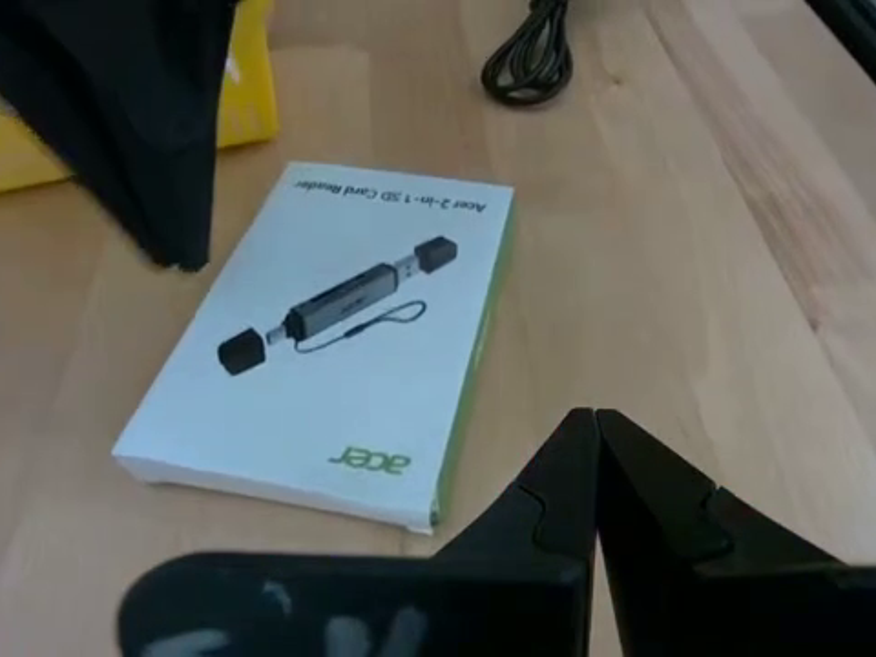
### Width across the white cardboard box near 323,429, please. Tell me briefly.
Looks like 86 mm.

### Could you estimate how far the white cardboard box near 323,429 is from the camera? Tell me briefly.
Approximately 158 mm.

